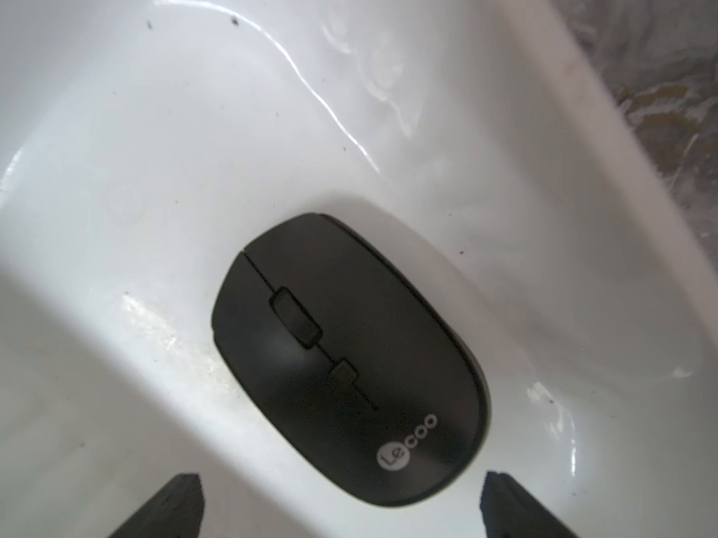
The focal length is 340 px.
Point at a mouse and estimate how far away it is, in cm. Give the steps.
Position in the image: (342, 354)
Edge pixels: (245, 247), (453, 478)
Size in pixels = √((453 - 245)² + (478 - 247)²) = 311 px
Actual size ≈ 9.2 cm
Depth = focal length × actual size / size in pixels = 340 × 9.2 / 311 = 10.1 cm
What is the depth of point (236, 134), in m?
0.105
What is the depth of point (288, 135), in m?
0.106
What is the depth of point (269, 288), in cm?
10.2
